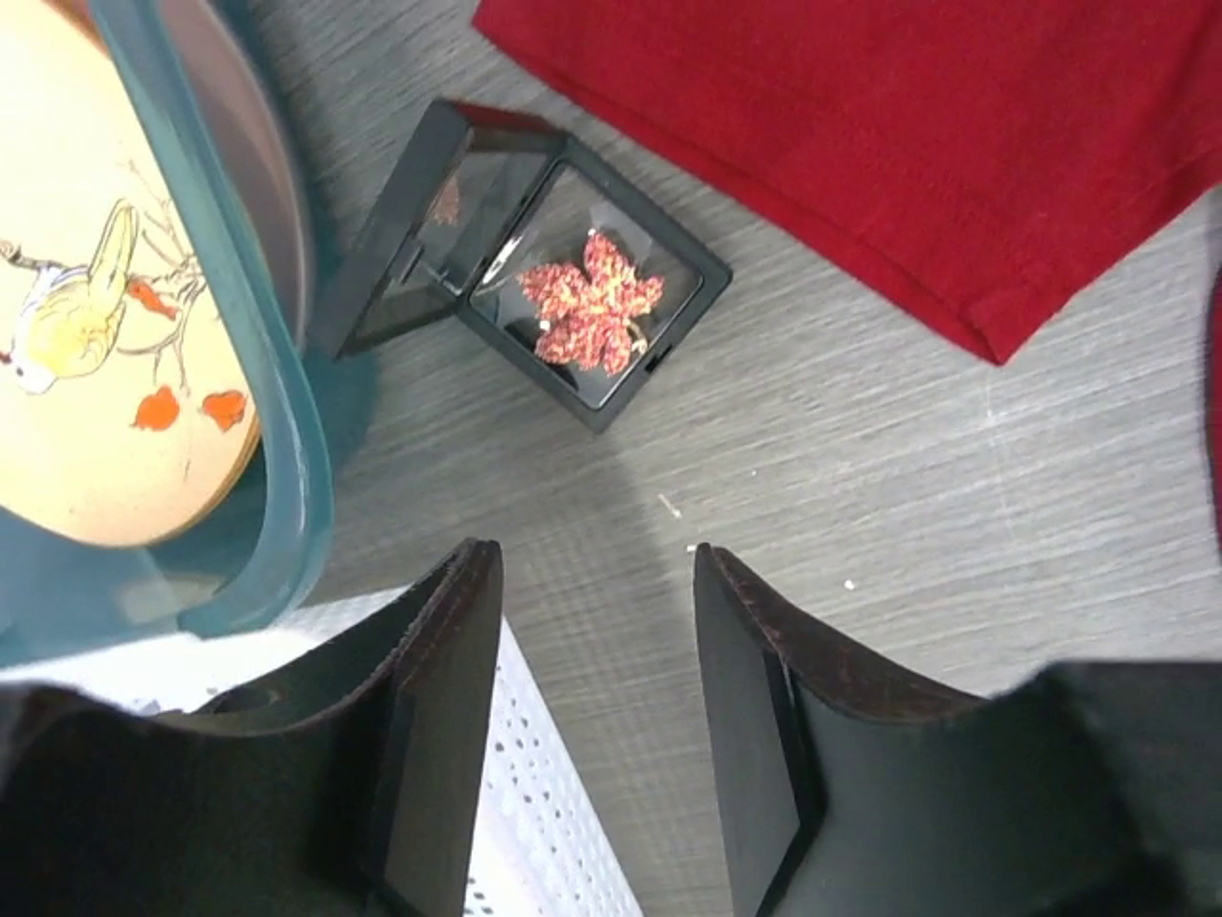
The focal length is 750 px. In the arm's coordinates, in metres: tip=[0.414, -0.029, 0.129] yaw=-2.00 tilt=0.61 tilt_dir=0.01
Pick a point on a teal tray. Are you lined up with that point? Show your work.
Teal tray: pixel (293, 432)
Where the gripper would land if lowered vertically: (694, 412)
Error right in the image: about -0.090 m
Error up in the image: about 0.010 m, after correcting for the viewing angle (in raw pixels, the point is below the landing spot)
Image right, in the arm's axes = (cos(yaw), sin(yaw)) = (cos(-2.00), sin(-2.00)) = (-0.416, -0.909)
Image up, in the arm's axes = (-sin(yaw), cos(yaw)) = (0.909, -0.416)
Move = error right * image right + error up * image up = -0.090 * (-0.416, -0.909) + 0.010 * (0.909, -0.416) = (0.047, 0.078) m
Target = tip + move = (0.414, -0.029) + (0.047, 0.078) = (0.461, 0.049) m
Length of the move = sqrt(0.047^2 + 0.078^2) = 0.091 m
Lined up (within 0.02 m)? 0.091 >= 0.02, so no
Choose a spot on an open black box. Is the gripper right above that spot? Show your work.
Open black box: pixel (413, 258)
Where the gripper would land if lowered vertically: (694, 412)
Error right in the image: about -0.060 m
Error up in the image: about 0.054 m
Image right, in the arm's axes = (cos(yaw), sin(yaw)) = (cos(-2.00), sin(-2.00)) = (-0.416, -0.909)
Image up, in the arm's axes = (-sin(yaw), cos(yaw)) = (0.909, -0.416)
Move = error right * image right + error up * image up = -0.060 * (-0.416, -0.909) + 0.054 * (0.909, -0.416) = (0.074, 0.032) m
Target = tip + move = (0.414, -0.029) + (0.074, 0.032) = (0.488, 0.003) m
Length of the move = sqrt(0.074^2 + 0.032^2) = 0.081 m
Lined up (within 0.02 m)? 0.081 >= 0.02, so no
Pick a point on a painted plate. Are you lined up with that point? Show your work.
Painted plate: pixel (96, 383)
Where the gripper would land if lowered vertically: (694, 412)
Error right in the image: about -0.230 m
Error up in the image: about 0.001 m
Image right, in the arm's axes = (cos(yaw), sin(yaw)) = (cos(-2.00), sin(-2.00)) = (-0.416, -0.909)
Image up, in the arm's axes = (-sin(yaw), cos(yaw)) = (0.909, -0.416)
Move = error right * image right + error up * image up = -0.230 * (-0.416, -0.909) + 0.001 * (0.909, -0.416) = (0.097, 0.209) m
Target = tip + move = (0.414, -0.029) + (0.097, 0.209) = (0.511, 0.180) m
Length of the move = sqrt(0.097^2 + 0.209^2) = 0.230 m
Lined up (within 0.02 m)? 0.230 >= 0.02, so no
